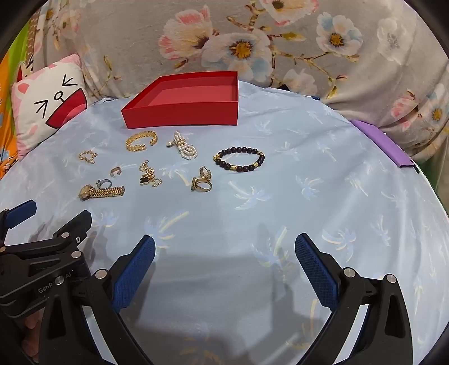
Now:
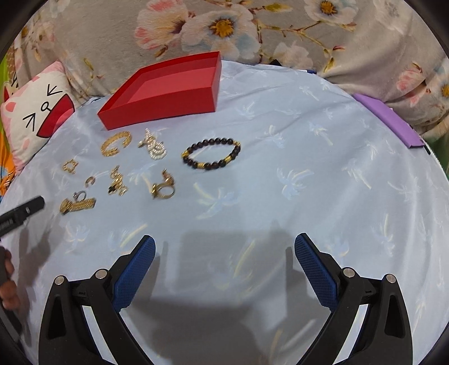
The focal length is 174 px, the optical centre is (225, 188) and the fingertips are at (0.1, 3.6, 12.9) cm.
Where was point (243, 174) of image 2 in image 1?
[269, 178]
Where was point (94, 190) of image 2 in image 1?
[121, 180]
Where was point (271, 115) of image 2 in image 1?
[285, 133]
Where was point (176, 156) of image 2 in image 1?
[208, 158]
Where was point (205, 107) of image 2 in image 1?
[227, 119]
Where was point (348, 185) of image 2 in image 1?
[351, 192]
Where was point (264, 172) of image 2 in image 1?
[286, 177]
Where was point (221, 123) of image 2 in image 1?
[244, 136]
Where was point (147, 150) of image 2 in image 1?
[178, 150]
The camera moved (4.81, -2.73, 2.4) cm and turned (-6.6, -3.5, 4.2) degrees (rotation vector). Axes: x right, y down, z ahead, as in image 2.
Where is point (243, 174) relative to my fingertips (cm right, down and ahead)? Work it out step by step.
Match in image 1: (269, 178)
Lens distortion: small
With the camera's turn undone = (269, 178) rotated by (6.6, 3.5, -4.2) degrees = (280, 154)
Parallax in x = 280 - 243 = 37 px
Pixels from centre = 280 - 225 = 55 px
Depth = (focal length · move right - pixels from centre · move ahead) / parallax = (174 · 4.81 - 55 · 2.4) / 37 = (836.94 - 132) / 37 = 704.94 / 37 = 19.1 cm
Right of the camera = (x - centre x) · depth / focal length = (243 - 225) · 19.1 / 174 = 2.0 cm
Down from the camera = (y - centre y) · depth / focal length = (174 - 188) · 19.1 / 174 = -1.5 cm
Offset = (right, down, depth) - fingertips = (2.0, -1.5, 19.1) - (0.1, 3.6, 12.9) = (1.9, -5.1, 6.2) cm
Between the fingers? no
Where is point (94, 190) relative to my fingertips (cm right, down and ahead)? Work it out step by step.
Match in image 1: (121, 180)
Lens distortion: too large to triangulate
Depth by eye ≈ 18.3 cm
Right of the camera ≈ -17.5 cm
Down from the camera ≈ 0.3 cm
Offset = (right, down, depth) - fingertips = (-17.5, 0.3, 18.3) - (0.1, 3.6, 12.9) = (-17.6, -3.3, 5.4) cm
Between the fingers? no
